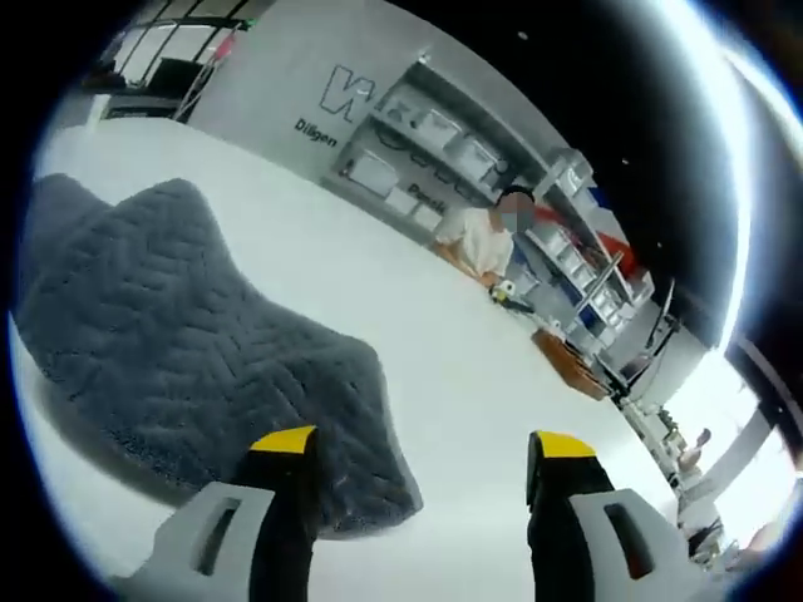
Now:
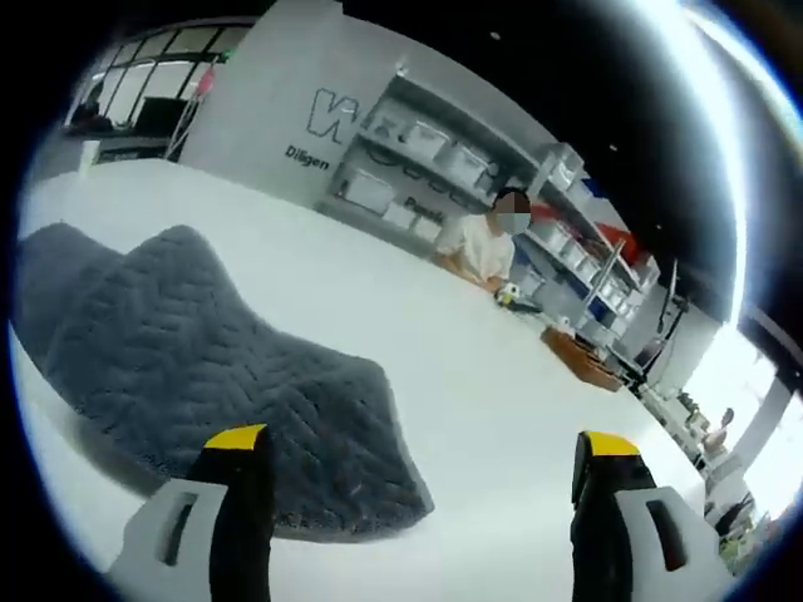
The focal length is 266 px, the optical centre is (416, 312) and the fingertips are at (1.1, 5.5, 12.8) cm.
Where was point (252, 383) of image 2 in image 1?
[237, 354]
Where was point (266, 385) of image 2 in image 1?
[251, 358]
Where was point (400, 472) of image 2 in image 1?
[389, 465]
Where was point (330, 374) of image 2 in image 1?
[321, 352]
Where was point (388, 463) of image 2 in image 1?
[376, 455]
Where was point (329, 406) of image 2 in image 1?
[316, 384]
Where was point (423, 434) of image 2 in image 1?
[412, 425]
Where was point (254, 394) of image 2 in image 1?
[237, 368]
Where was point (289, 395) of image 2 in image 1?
[275, 371]
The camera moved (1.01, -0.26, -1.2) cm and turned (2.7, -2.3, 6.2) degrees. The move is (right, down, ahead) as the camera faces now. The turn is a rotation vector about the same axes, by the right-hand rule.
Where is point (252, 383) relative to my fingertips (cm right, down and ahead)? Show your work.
Same point in image 1: (237, 354)
Lens distortion: too large to triangulate
Estimated depth: about 14.8 cm
Right of the camera: about -10.8 cm
Down from the camera: about 4.7 cm
Offset = (right, down, depth) - fingertips = (-10.8, 4.7, 14.8) - (1.1, 5.5, 12.8) = (-11.9, -0.8, 2.0) cm
If I closed now, would that point be between the fingertips? no
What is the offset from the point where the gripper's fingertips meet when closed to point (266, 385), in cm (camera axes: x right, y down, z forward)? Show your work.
Same point in image 1: (251, 358)
Lens distortion: too large to triangulate
Estimated depth: about 15.2 cm
Right of the camera: about -9.9 cm
Down from the camera: about 4.9 cm
Offset = (right, down, depth) - fingertips = (-9.9, 4.9, 15.2) - (1.1, 5.5, 12.8) = (-11.0, -0.6, 2.4) cm
If I closed now, would that point be between the fingertips? no
